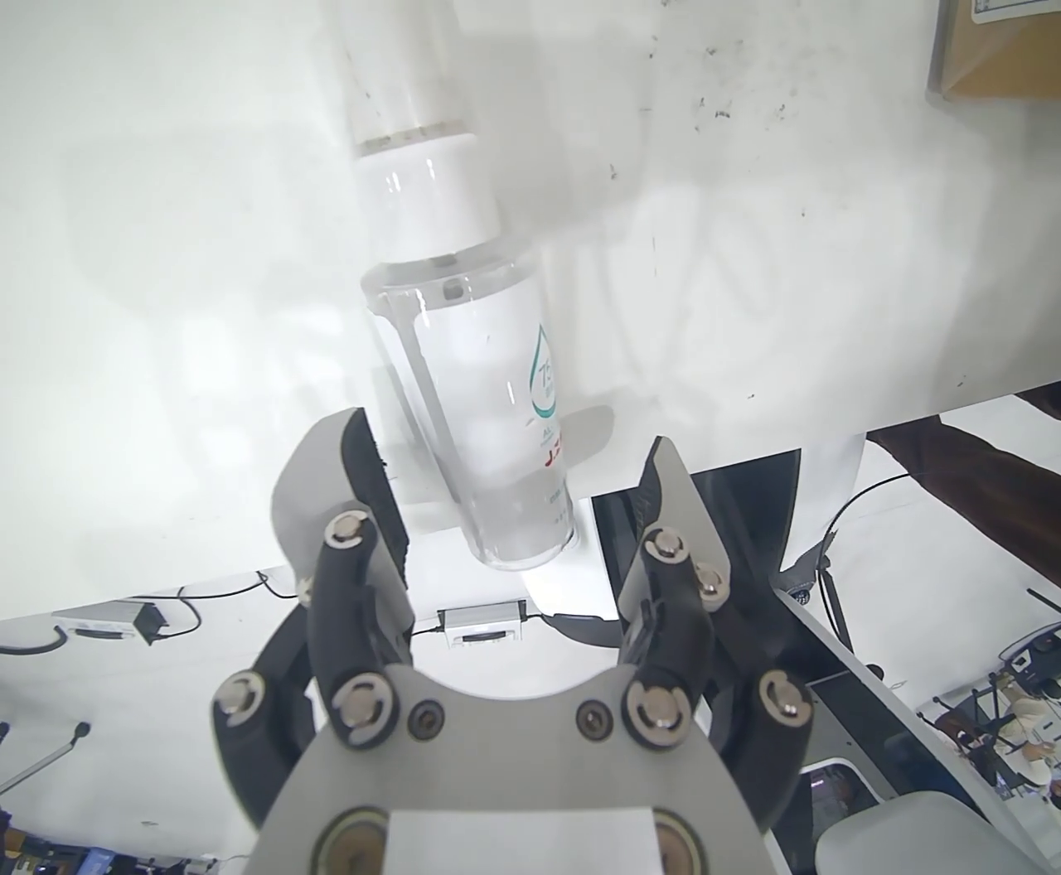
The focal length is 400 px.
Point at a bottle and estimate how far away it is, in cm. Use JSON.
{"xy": [451, 292], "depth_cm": 7.8}
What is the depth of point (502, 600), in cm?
124.2
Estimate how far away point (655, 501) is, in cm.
10.8
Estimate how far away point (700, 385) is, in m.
0.14
